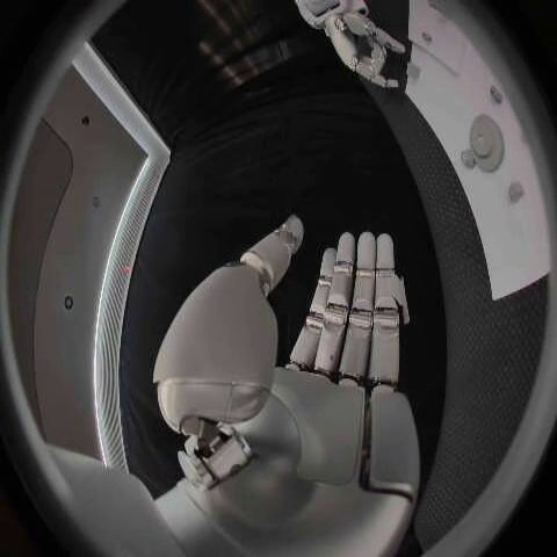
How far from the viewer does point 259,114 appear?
0.85 m

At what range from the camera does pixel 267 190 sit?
659 mm

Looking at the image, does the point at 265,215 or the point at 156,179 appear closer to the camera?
the point at 265,215

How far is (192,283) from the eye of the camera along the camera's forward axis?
27.13 inches

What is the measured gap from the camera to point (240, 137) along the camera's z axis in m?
0.84

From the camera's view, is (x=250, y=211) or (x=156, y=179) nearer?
(x=250, y=211)

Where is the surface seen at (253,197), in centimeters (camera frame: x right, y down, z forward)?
(-12.8, -29.8, 67.8)

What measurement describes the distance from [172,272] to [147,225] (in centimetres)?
65.5

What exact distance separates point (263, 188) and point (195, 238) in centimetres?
41.7

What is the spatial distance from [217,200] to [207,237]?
0.18m

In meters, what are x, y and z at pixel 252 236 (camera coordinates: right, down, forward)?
(-0.119, -0.141, 0.630)

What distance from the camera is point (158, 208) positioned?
1.00 metres

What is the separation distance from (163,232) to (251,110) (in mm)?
954

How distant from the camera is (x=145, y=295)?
0.81 m

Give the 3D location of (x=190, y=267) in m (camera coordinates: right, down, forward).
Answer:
(-0.459, -0.046, 0.717)

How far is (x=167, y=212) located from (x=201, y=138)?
0.60m

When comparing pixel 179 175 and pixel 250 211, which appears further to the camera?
pixel 179 175

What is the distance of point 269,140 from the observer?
2.420ft

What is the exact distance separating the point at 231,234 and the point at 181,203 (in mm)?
548

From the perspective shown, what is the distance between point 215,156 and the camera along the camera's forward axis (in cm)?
88.4

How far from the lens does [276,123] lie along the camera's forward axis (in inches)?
29.80
